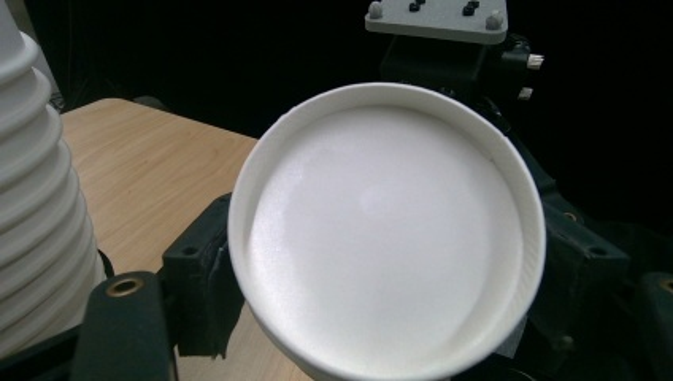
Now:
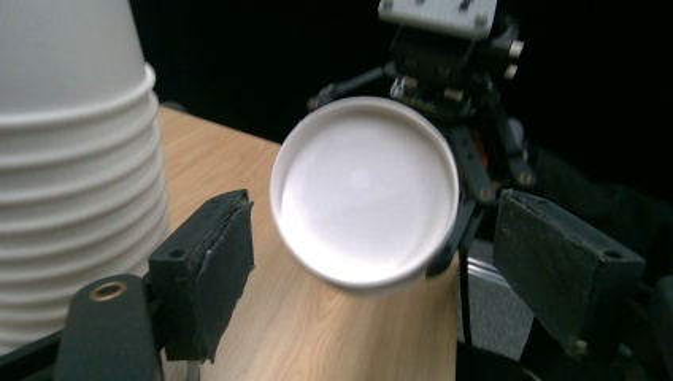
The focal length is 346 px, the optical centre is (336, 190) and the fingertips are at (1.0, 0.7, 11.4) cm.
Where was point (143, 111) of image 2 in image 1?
[28, 95]
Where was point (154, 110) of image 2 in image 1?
[46, 93]
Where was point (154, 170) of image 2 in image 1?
[60, 170]
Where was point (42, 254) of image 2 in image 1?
out of view
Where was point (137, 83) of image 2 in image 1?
[10, 57]
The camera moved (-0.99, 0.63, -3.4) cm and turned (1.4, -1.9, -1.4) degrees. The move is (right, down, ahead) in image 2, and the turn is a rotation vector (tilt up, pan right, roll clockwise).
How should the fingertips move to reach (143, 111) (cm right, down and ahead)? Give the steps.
Match in image 1: (28, 95)
Lens distortion: small
Without the rotation = (28, 95) rotated by (-1.4, 1.9, 1.4) degrees = (52, 99)
Parallax in x = 52 - 143 = -91 px
Pixels from centre = 52 - 336 = -284 px
Depth = (focal length * move right - pixels from centre * move ahead) / parallax = (346 * (-0.99) - (-284) * (-3.4)) / (-91) = (-342.54 - 965.6) / (-91) = -1308.14 / (-91) = 14.4 cm
Right of the camera = (x - centre x) * depth / focal length = (143 - 336) * 14.4 / 346 = -8.0 cm
Down from the camera = (y - centre y) * depth / focal length = (111 - 190) * 14.4 / 346 = -3.3 cm
From the fingertips = (right, down, depth) - fingertips = (-8.0, -3.3, 14.4) - (1.0, 0.7, 11.4) = (-9.0, -4.0, 3.0) cm
Between the fingers? no
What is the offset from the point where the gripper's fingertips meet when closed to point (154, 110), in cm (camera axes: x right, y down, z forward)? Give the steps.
Match in image 1: (46, 93)
Lens distortion: small
Without the rotation = (46, 93) rotated by (-1.4, 1.9, 1.4) degrees = (69, 98)
Parallax in x = 69 - 154 = -85 px
Pixels from centre = 69 - 336 = -267 px
Depth = (focal length * move right - pixels from centre * move ahead) / parallax = (346 * (-0.99) - (-267) * (-3.4)) / (-85) = (-342.54 - 907.8) / (-85) = -1250.34 / (-85) = 14.7 cm
Right of the camera = (x - centre x) * depth / focal length = (154 - 336) * 14.7 / 346 = -7.7 cm
Down from the camera = (y - centre y) * depth / focal length = (110 - 190) * 14.7 / 346 = -3.4 cm
From the fingertips = (right, down, depth) - fingertips = (-7.7, -3.4, 14.7) - (1.0, 0.7, 11.4) = (-8.7, -4.1, 3.3) cm
Between the fingers? no
